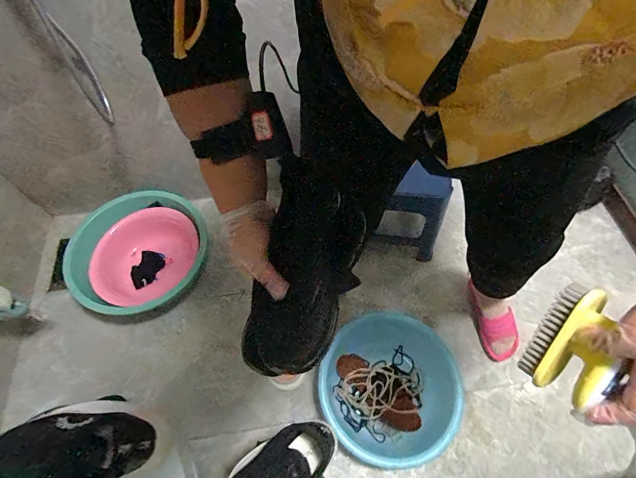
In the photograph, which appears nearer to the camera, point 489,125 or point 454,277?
point 489,125

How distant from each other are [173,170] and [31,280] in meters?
0.57

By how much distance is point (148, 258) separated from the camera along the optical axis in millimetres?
1152

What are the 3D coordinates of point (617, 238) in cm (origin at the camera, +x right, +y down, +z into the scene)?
(107.3, -0.1, 125.0)

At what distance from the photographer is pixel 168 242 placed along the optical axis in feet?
3.80

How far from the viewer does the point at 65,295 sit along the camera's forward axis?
109.6 centimetres

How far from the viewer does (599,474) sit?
908 mm

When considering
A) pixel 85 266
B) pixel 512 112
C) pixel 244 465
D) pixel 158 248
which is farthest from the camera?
pixel 158 248

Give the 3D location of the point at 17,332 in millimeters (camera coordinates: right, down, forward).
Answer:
(-836, 261, 972)

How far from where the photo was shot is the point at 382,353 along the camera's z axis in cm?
104.4

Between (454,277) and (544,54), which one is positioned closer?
(544,54)

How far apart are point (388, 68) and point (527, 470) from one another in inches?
43.11

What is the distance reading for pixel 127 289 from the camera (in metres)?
1.11

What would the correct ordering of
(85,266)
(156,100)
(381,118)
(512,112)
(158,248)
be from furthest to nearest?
(158,248)
(85,266)
(156,100)
(381,118)
(512,112)

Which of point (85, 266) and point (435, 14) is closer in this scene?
point (435, 14)

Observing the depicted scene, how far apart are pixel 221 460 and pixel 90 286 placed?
0.63 meters

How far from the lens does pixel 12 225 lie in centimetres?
103.8

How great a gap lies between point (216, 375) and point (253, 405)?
0.451 feet

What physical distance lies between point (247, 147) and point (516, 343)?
0.99 m

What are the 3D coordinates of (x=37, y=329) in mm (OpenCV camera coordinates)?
(-816, 264, 1017)

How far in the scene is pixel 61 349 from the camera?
1048 mm

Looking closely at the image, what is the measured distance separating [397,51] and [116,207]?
1104mm

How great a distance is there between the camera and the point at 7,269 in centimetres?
103.1
